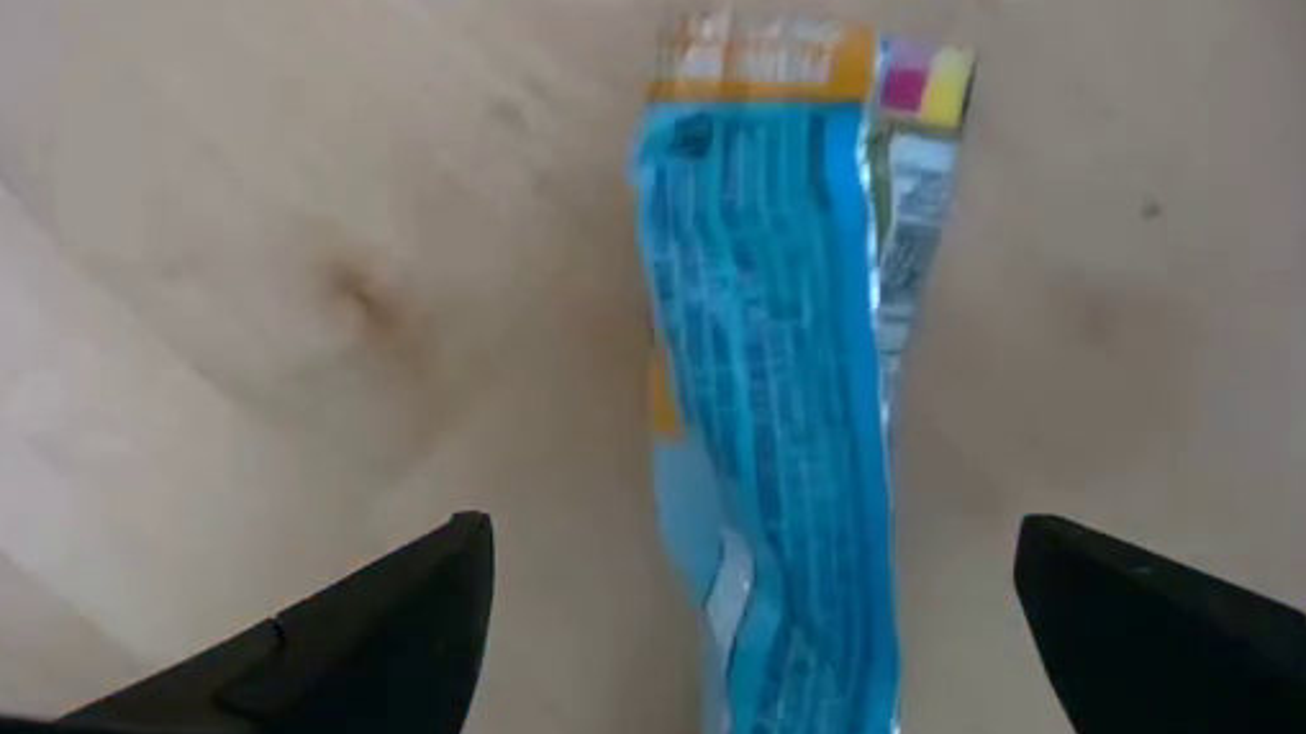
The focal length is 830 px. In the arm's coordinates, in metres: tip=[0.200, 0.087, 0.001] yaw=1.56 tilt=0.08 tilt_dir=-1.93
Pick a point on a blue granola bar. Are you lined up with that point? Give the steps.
Blue granola bar: at (778, 501)
Going straight down, the gripper lands at: (760, 547)
Error right in the image ≈ 0.002 m
Error up in the image ≈ 0.010 m
Image right, in the arm's axes = (cos(yaw), sin(yaw)) = (cos(1.56), sin(1.56)) = (0.011, 1.000)
Image up, in the arm's axes = (-sin(yaw), cos(yaw)) = (-1.000, 0.011)
Move = error right × image right + error up × image up = 0.002 × (0.011, 1.000) + 0.010 × (-1.000, 0.011) = (-0.010, 0.002) m
New position = tip + move = (0.200, 0.087) + (-0.010, 0.002) = (0.190, 0.089) m
Distance to move = √((-0.010)² + 0.002²) = 0.010 m
Lined up (within 0.02 m)? 0.010 < 0.02, so yes
